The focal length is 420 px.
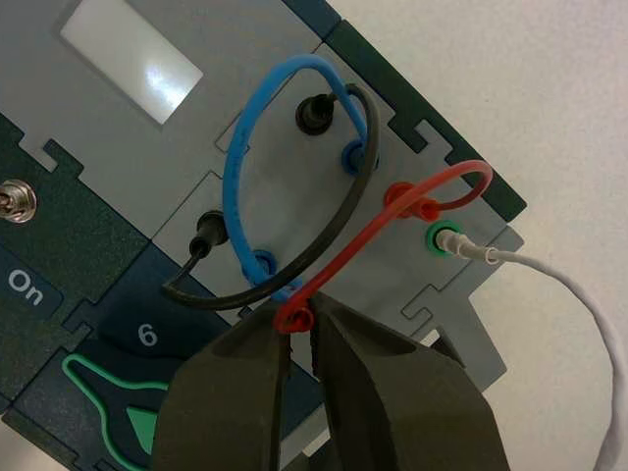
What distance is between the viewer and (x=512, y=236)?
173 mm

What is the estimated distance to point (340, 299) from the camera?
17.2 centimetres

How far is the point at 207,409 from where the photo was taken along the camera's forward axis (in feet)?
0.228

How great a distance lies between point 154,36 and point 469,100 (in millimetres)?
176

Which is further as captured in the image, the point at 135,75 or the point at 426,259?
the point at 426,259

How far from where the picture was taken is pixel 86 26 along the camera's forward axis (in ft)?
0.471

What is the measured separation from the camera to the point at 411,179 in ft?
0.538

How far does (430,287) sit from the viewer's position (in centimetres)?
17.4

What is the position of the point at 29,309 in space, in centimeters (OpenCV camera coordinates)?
(-11.9, 3.1, 16.4)

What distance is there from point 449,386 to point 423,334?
0.103 meters

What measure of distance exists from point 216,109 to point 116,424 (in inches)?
5.01

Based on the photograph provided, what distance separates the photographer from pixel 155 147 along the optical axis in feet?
0.507

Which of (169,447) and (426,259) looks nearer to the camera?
(169,447)

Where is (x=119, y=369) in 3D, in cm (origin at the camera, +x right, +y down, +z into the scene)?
(-7.5, 5.2, 15.5)

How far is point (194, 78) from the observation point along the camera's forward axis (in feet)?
0.494

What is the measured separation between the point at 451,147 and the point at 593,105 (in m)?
0.144

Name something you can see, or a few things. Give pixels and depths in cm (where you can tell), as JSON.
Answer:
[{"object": "red wire", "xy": [372, 231]}, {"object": "green socket", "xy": [436, 239], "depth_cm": 16.8}, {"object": "black wire", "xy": [335, 231]}, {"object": "blue wire", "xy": [233, 187]}, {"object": "white wire", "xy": [603, 326]}]

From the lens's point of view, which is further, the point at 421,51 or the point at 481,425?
the point at 421,51
